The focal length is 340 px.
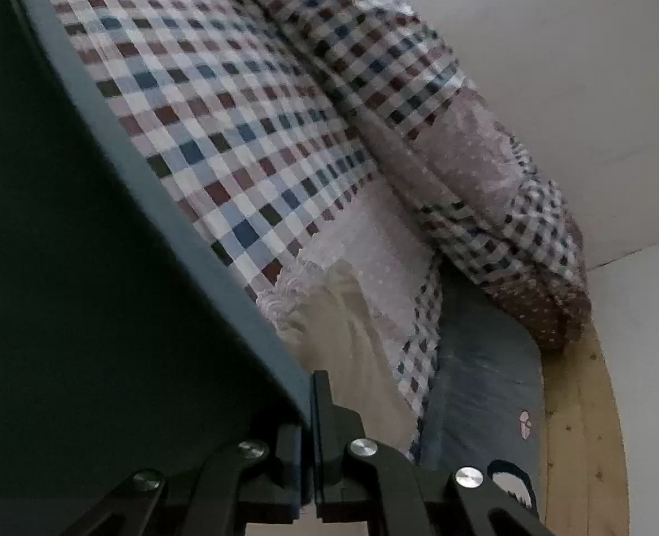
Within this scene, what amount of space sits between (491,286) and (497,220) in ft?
0.559

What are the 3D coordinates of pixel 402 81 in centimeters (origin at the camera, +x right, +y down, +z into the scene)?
(14.2, -35.1, 56.1)

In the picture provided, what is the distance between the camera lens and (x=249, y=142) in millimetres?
379

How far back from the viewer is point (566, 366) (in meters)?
0.739

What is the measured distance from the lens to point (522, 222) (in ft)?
2.056

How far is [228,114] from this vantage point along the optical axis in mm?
361

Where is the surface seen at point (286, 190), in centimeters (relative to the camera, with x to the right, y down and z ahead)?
(-5.1, -9.5, 40.5)

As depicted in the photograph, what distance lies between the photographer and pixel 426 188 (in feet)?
2.129

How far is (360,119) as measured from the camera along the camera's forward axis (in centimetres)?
60.5

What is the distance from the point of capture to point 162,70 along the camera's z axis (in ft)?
0.965

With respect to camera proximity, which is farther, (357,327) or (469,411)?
(469,411)

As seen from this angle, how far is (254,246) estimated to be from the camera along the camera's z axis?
33.0cm

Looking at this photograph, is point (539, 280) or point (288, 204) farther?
point (539, 280)

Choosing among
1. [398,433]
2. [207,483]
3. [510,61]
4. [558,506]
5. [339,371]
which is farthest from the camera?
[510,61]

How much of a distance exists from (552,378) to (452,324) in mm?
378

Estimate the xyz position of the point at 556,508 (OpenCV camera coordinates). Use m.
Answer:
(0.490, 0.480, 0.452)

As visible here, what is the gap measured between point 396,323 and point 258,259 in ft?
0.945

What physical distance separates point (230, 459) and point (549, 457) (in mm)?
824

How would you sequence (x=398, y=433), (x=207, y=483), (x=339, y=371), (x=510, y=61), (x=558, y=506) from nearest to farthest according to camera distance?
(x=207, y=483), (x=339, y=371), (x=398, y=433), (x=558, y=506), (x=510, y=61)

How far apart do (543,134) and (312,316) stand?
3.424 ft

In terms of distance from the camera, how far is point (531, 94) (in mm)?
839

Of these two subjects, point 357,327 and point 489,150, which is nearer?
point 357,327
